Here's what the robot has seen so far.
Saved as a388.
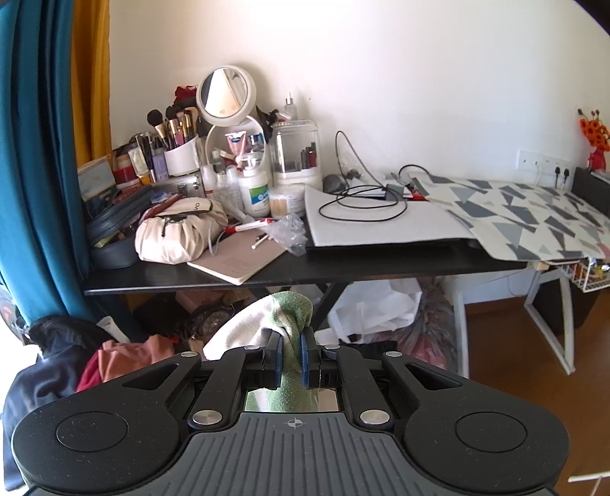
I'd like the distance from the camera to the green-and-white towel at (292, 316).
roughly 132mm

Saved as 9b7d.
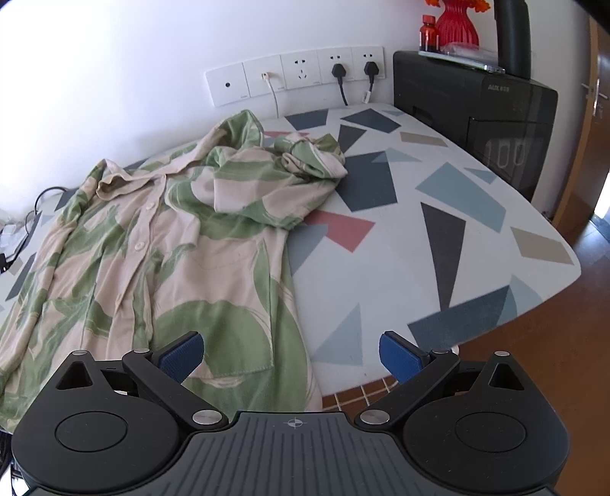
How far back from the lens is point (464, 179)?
roughly 365mm

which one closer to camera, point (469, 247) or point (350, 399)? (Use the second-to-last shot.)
point (350, 399)

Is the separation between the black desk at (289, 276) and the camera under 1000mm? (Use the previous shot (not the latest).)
yes

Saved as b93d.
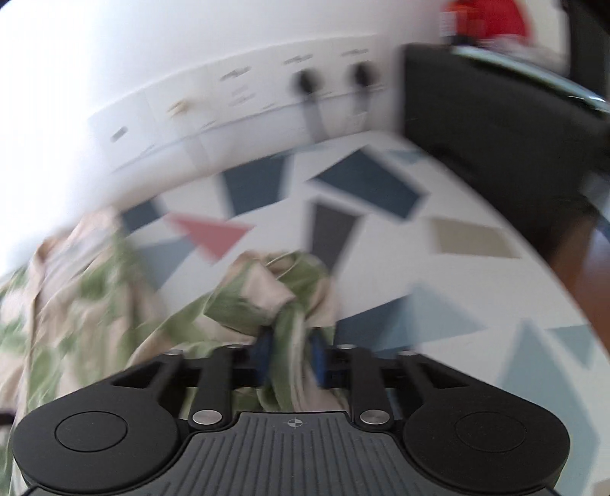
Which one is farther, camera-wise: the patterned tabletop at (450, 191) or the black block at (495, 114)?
the patterned tabletop

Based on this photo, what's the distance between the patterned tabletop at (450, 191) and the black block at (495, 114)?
roughly 112mm

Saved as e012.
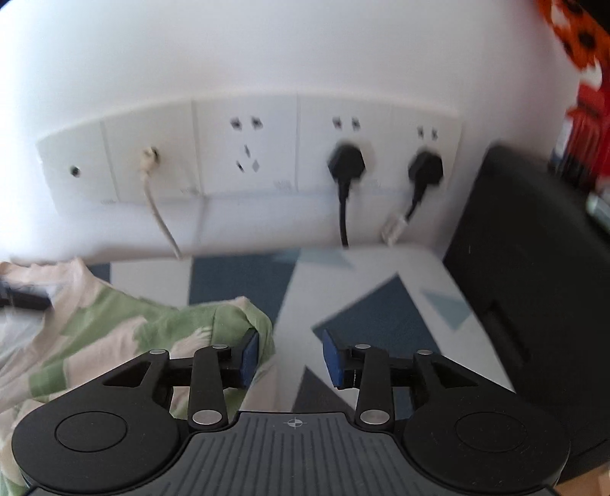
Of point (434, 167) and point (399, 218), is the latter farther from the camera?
yes

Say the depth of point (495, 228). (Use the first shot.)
roughly 641mm

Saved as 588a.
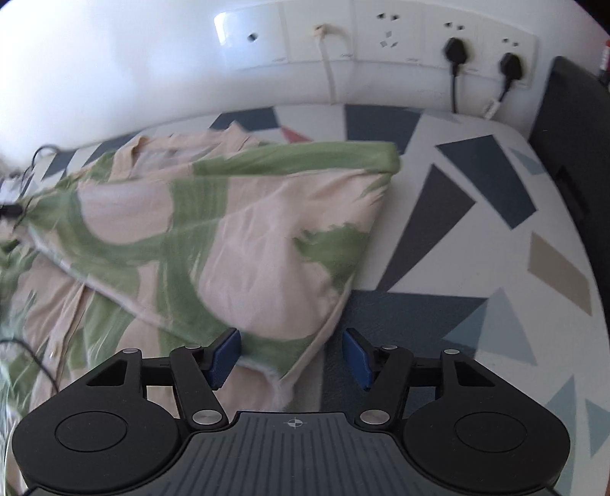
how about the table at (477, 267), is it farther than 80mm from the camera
yes

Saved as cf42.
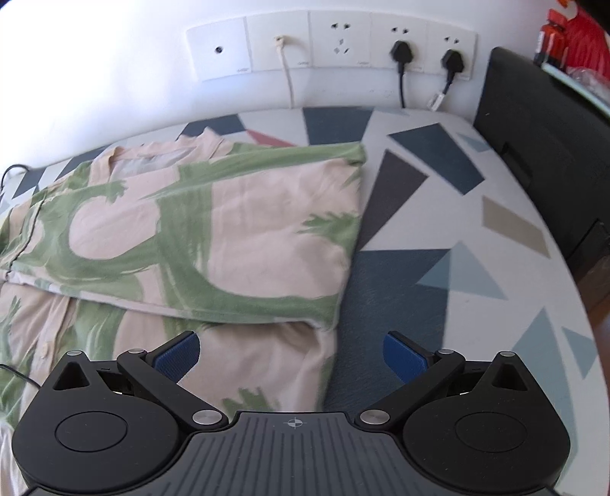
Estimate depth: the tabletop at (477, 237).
roughly 231mm

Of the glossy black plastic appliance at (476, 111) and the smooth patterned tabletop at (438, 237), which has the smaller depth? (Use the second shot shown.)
the smooth patterned tabletop

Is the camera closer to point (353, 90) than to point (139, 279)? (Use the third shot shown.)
no

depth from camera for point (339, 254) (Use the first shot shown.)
roughly 630mm

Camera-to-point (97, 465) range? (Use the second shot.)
roughly 32mm

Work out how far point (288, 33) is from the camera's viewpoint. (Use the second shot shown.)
roughly 513mm

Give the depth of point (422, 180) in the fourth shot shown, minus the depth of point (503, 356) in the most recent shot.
207mm

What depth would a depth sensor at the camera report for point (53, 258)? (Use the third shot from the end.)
roughly 272mm

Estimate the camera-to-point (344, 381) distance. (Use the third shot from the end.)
roughly 85mm

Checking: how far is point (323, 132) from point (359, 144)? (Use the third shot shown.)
roughly 65mm

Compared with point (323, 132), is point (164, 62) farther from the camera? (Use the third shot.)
no

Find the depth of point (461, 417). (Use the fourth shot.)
roughly 47mm

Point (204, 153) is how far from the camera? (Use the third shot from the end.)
roughly 250mm

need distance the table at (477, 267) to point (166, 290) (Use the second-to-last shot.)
roughly 239mm

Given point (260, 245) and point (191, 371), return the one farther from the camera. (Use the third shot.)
point (260, 245)

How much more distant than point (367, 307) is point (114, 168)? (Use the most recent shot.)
roughly 153mm

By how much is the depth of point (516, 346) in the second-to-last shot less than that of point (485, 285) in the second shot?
82mm

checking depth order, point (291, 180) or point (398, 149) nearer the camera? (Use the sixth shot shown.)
point (291, 180)

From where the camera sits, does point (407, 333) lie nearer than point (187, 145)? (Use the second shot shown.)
yes

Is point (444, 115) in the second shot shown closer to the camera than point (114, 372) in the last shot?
no

